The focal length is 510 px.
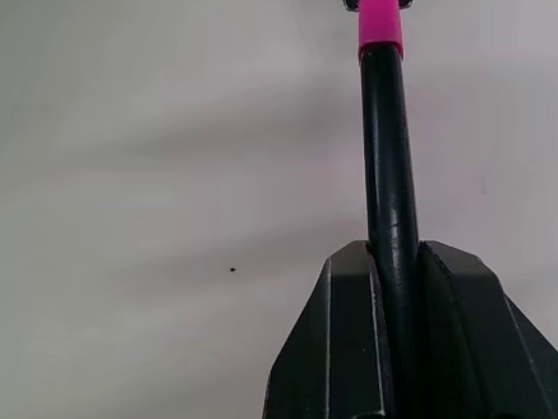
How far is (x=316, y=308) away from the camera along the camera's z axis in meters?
0.070

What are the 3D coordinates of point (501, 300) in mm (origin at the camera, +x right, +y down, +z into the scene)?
(31, 13, 66)

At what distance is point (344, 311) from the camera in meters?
0.068

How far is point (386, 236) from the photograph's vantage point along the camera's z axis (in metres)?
0.089

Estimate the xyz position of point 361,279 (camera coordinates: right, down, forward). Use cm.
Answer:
(1.2, 1.0, 7.3)

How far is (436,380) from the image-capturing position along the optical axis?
7.4 centimetres

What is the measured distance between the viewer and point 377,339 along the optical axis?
0.210 ft

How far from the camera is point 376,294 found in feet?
0.234

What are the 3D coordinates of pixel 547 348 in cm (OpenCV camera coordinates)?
(3.4, 1.8, 6.1)

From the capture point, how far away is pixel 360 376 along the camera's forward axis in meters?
0.060

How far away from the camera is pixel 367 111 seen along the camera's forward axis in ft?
0.338

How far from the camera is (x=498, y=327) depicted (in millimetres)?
63
